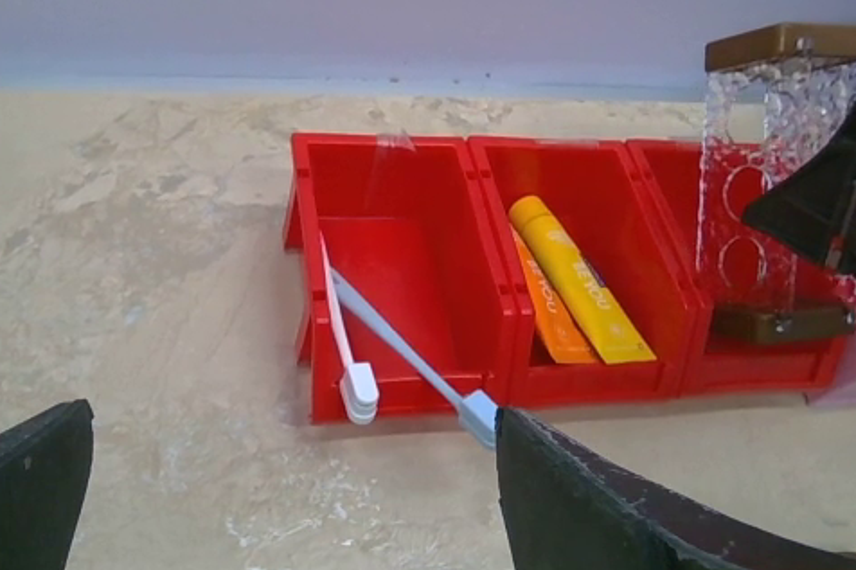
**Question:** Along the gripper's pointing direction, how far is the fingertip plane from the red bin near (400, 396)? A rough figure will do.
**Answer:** 0.16m

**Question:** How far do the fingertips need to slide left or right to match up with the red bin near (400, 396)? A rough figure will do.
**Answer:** 0.05m right

